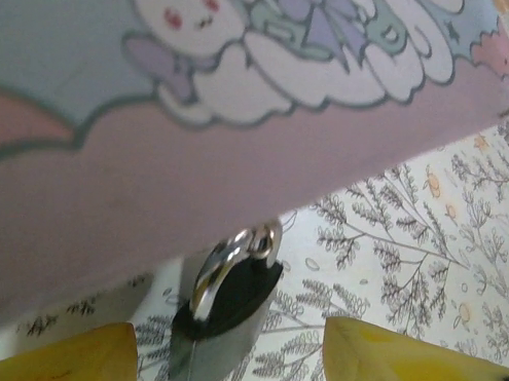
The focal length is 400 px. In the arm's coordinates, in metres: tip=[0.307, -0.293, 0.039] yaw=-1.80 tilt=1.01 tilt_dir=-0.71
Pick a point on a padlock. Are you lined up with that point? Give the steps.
Padlock: at (234, 291)
Where the gripper would land, going straight down: (230, 340)
Offset right in the image ~ -0.002 m
Offset up in the image ~ 0.011 m
Image right, in the arm's axes = (cos(yaw), sin(yaw)) = (cos(-1.80), sin(-1.80)) = (-0.227, -0.974)
Image up, in the arm's axes = (-sin(yaw), cos(yaw)) = (0.974, -0.227)
Move = offset right * image right + offset up * image up = -0.002 * (-0.227, -0.974) + 0.011 * (0.974, -0.227) = (0.011, -0.001) m
Target = tip + move = (0.307, -0.293) + (0.011, -0.001) = (0.318, -0.294) m
Length of the move = sqrt(0.011**2 + (-0.001)**2) = 0.011 m
Lined up (within 0.02 m)? 0.011 < 0.02, so yes
